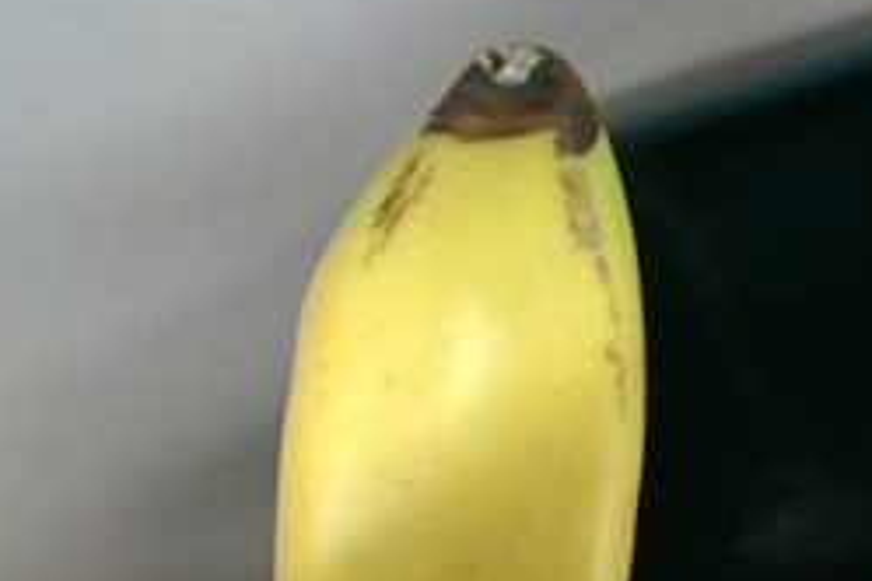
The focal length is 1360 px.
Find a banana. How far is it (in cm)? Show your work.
Location: (460, 474)
Opposite edges: (279, 547), (628, 568)
Size in pixels = sqrt((628 - 279)**2 + (568 - 547)**2) = 350 px
True size ~ 3.5 cm
Depth = focal length * true size / size in pixels = 1360 * 3.5 / 350 = 13.6 cm
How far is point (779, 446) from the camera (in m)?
0.360
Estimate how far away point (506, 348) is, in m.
0.130
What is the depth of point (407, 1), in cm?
32.6
